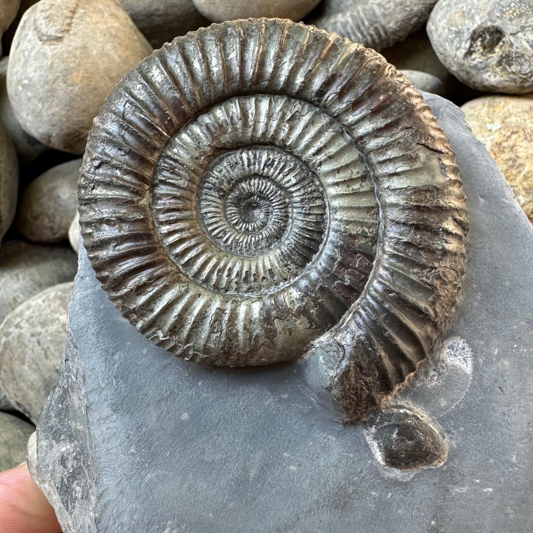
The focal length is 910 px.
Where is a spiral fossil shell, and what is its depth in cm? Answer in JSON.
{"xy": [276, 204], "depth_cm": 16.9}
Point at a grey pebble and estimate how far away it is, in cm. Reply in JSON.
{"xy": [50, 204], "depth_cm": 24.3}
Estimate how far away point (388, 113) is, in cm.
16.7
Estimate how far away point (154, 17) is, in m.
0.246
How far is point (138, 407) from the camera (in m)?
0.182
